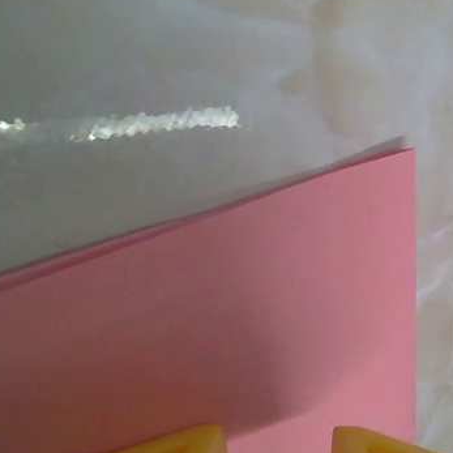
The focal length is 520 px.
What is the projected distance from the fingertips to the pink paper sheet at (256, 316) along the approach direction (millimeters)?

6mm

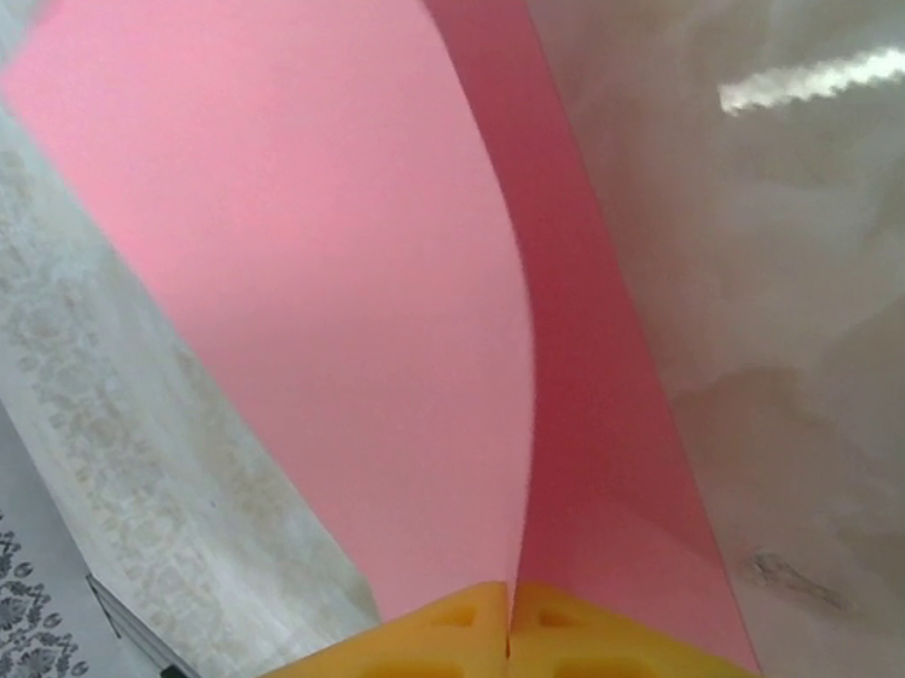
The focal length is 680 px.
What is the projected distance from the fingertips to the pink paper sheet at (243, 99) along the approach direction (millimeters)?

71mm

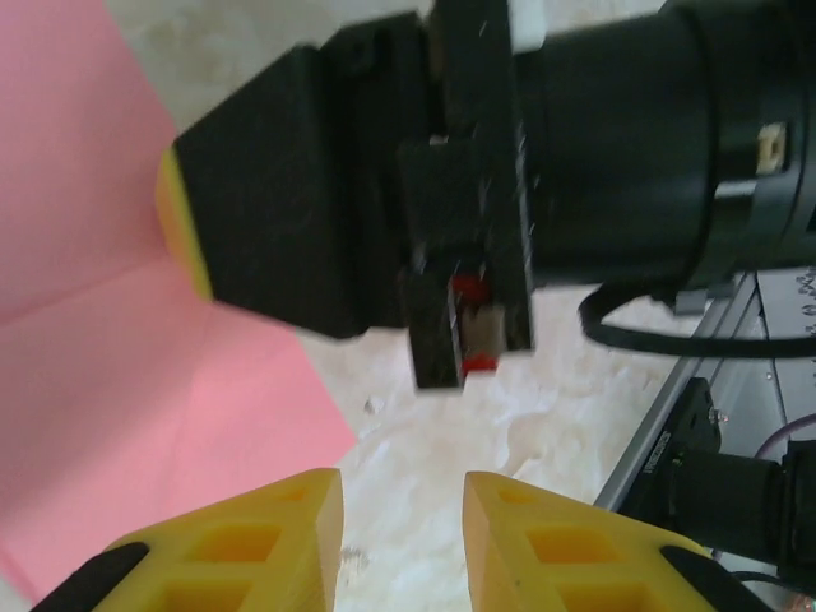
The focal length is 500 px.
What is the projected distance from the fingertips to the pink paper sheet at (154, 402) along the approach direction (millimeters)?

44mm

